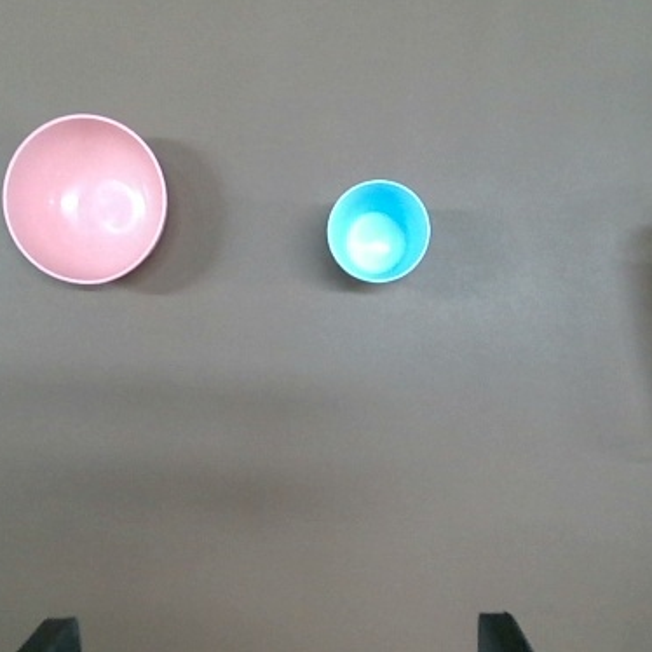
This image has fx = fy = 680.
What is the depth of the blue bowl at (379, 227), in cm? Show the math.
Physical span ≈ 8.5 cm
Edges: (379, 180), (379, 281)
Span in pixels = 281 − 180 = 101 px
Depth = focal length × physical span ÷ span in pixels = 680 × 8.5 ÷ 101 = 57.2 cm
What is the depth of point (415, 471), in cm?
60.2
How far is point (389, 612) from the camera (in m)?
0.613
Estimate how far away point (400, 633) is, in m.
0.614
